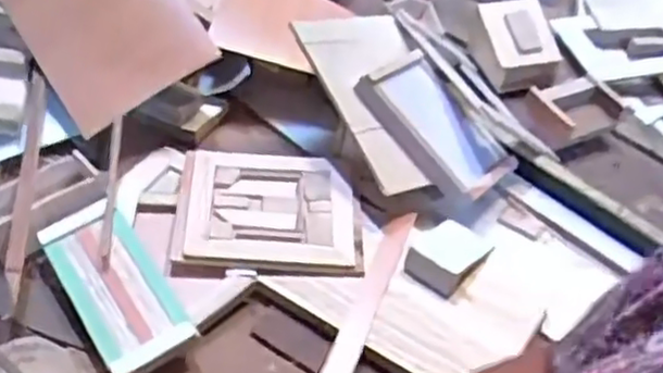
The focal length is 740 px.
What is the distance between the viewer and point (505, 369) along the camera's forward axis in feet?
1.252

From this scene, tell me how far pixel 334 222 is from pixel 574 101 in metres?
0.325

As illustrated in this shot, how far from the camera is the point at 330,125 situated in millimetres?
871

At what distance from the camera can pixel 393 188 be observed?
0.738 metres

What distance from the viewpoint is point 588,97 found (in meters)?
0.857

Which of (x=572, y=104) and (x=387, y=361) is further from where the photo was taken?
(x=572, y=104)

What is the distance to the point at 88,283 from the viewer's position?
632mm

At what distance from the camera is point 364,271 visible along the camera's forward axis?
0.685 m

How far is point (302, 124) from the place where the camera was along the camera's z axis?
2.765 ft

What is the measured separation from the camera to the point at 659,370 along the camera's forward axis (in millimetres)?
243

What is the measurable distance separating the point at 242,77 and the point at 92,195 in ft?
0.745

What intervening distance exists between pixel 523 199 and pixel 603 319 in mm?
475

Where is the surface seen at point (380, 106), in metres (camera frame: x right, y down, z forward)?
(0.047, -0.079, 0.756)

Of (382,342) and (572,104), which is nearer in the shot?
(382,342)

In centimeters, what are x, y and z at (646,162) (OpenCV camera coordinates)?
(34.0, -2.4, 84.7)

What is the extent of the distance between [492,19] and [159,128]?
409mm

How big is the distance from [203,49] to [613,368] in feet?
2.058

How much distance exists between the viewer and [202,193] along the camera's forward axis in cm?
71.9

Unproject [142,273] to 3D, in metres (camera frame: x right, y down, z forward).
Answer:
(-0.170, 0.078, 0.647)

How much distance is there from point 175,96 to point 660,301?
2.014 ft
